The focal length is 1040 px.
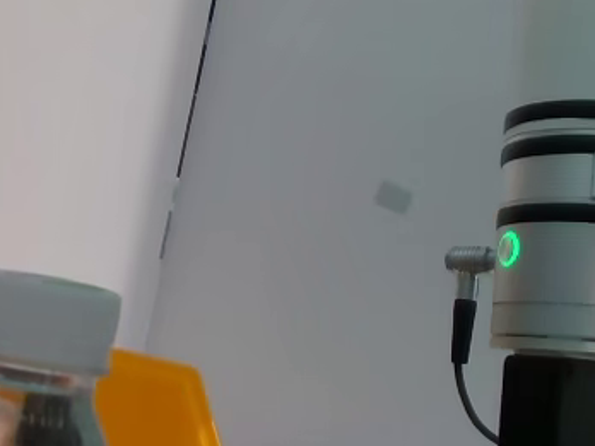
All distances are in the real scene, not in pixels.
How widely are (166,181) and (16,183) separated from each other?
0.21m

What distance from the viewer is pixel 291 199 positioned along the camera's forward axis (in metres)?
0.93

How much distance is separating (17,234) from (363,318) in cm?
30.1

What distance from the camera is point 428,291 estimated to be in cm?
88.7

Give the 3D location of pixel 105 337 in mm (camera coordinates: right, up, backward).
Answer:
(-44, -26, -239)

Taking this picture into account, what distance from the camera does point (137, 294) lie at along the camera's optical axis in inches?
36.90

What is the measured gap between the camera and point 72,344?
0.23 metres

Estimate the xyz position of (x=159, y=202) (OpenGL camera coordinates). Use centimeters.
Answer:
(-12.3, 1.8, -94.7)

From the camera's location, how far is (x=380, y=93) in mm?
918

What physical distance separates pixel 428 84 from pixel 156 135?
24.0cm

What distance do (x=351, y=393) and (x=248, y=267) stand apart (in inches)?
5.81

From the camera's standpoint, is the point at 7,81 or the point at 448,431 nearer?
the point at 7,81

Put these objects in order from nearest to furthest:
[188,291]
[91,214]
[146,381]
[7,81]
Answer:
1. [146,381]
2. [7,81]
3. [91,214]
4. [188,291]

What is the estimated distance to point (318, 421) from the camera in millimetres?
904

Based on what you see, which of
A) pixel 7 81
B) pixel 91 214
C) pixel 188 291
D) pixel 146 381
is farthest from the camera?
pixel 188 291

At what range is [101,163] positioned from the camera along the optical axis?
33.36 inches

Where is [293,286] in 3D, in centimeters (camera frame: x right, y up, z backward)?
(-0.4, -5.6, -92.4)

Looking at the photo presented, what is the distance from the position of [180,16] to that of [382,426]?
1.296ft

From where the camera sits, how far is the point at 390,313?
89.4 cm

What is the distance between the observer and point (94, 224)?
33.66 inches

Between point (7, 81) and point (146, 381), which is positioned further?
point (7, 81)

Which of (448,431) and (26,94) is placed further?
(448,431)

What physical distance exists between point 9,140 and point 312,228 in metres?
0.29
